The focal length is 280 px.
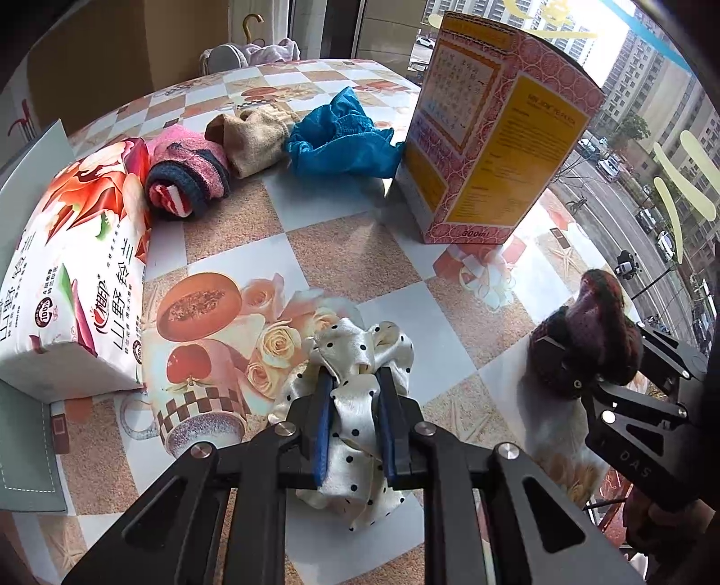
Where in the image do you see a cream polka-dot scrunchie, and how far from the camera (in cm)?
(356, 355), 11.1 cm

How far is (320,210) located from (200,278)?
0.091m

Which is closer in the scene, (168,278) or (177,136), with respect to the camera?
(168,278)

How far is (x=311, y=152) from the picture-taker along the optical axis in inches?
6.18

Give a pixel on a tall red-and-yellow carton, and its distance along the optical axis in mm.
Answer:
(495, 149), 112 mm

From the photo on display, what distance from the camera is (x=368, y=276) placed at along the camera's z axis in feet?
0.529

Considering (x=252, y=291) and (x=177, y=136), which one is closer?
(x=252, y=291)

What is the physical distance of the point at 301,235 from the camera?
0.168 m

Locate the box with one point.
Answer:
(27, 432)

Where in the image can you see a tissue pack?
(73,252)

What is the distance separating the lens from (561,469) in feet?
0.370

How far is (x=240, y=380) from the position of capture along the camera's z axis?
123 millimetres

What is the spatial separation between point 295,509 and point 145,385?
98 millimetres

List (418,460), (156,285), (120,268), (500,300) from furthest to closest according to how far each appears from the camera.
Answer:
(500,300) → (156,285) → (120,268) → (418,460)

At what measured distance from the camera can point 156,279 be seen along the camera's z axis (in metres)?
0.139

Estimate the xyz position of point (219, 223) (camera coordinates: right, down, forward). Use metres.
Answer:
(-0.090, -0.057, 0.165)

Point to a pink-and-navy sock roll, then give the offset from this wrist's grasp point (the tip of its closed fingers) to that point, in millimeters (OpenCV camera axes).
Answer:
[188, 175], offset (-93, -109, -8)

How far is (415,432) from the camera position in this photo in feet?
0.252

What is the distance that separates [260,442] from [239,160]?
6.84 inches

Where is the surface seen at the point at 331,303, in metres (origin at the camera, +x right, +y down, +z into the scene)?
(-0.012, -0.002, 0.149)

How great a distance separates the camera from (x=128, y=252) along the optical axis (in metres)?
0.111

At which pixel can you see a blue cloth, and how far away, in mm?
(341, 135), 171 mm

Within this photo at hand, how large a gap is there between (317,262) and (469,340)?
10.0cm
